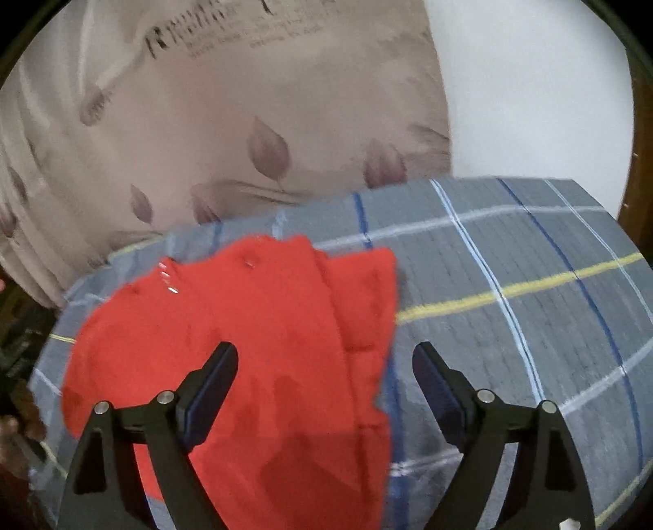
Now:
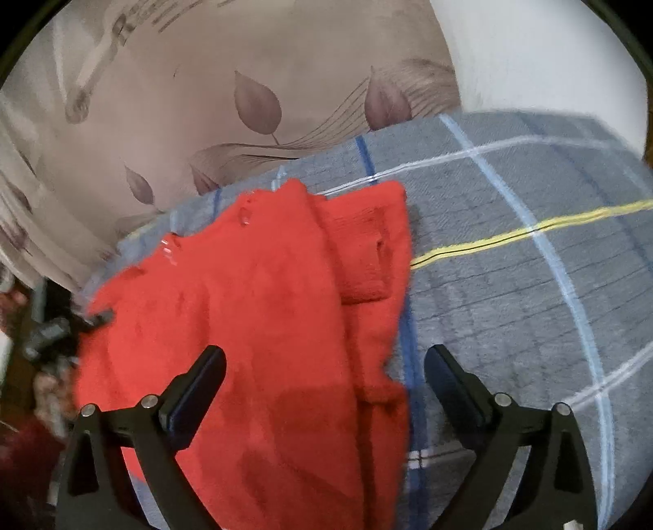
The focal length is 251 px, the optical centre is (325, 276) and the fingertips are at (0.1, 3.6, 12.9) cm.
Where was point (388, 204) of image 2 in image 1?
[381, 268]
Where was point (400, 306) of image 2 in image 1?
[385, 353]
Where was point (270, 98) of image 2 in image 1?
[282, 147]
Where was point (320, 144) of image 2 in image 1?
[320, 193]
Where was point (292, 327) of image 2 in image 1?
[299, 366]
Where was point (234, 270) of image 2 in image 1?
[239, 308]
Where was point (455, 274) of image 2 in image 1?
[430, 329]
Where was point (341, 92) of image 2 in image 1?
[345, 149]
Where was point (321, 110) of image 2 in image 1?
[326, 164]
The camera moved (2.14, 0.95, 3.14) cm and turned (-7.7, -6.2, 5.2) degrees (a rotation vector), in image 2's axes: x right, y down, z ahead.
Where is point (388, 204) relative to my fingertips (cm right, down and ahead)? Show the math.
Match in image 1: (381, 268)
Lens distortion: too large to triangulate
Depth by eye: about 15.5 cm
Right of the camera: about 4.1 cm
Down from the camera: about -4.7 cm
Offset = (right, down, depth) - fingertips = (4.1, -4.7, 15.5) - (0.1, 3.6, 12.9) = (4.0, -8.3, 2.6) cm
Between the fingers? no
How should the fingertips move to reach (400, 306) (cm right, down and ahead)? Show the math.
Match in image 1: (385, 353)
Lens distortion: small
Without the rotation = (385, 353) rotated by (7.7, 6.2, -5.2) degrees = (418, 312)
Shift in x = 418 - 400 = 18 px
Pixels from centre = 418 - 325 = 93 px
Depth = (focal length * move right - pixels from centre * move ahead) / shift = (251 * 2.14 - 93 * 3.14) / 18 = (537.14 - 292.02) / 18 = 245.12 / 18 = 13.6 cm
Right of the camera: about 4.2 cm
Down from the camera: about 1.7 cm
Offset = (right, down, depth) - fingertips = (4.2, 1.7, 13.6) - (0.1, 3.6, 12.9) = (4.1, -1.9, 0.7) cm
Between the fingers? maybe
